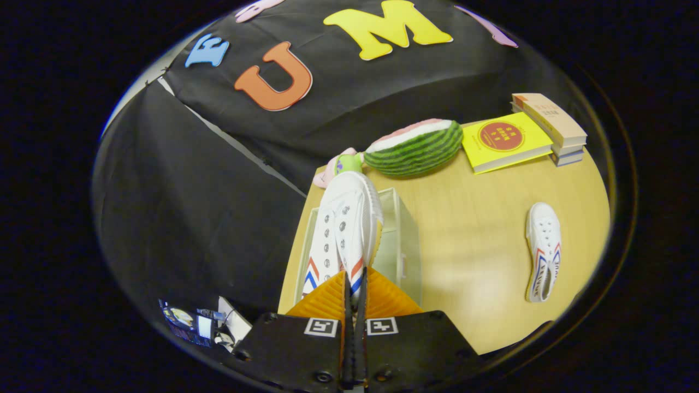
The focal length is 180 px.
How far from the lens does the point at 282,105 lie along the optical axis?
57.4 cm

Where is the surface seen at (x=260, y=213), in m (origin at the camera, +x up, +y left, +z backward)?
(-0.087, 0.486, -0.819)

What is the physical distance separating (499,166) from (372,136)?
1.656 ft

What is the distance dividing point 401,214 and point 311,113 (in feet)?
1.942

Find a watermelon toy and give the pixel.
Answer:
[415,148]

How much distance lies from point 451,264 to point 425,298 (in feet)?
0.318

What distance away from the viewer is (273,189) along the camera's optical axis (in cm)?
91.1

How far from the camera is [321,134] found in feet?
2.289

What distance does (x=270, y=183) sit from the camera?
898mm

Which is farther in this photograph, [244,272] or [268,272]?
[268,272]

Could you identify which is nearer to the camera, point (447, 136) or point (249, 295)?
point (447, 136)

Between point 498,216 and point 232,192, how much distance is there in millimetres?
1009

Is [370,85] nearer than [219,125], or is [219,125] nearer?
[370,85]

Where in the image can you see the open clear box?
[401,240]

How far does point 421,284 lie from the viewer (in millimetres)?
301

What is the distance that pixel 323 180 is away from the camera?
2.035 ft

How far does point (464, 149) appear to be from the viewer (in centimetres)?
40.4

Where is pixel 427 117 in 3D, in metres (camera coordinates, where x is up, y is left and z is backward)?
(0.357, -0.280, -0.561)

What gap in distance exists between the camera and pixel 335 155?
79.1 cm

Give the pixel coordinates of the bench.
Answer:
(480,262)
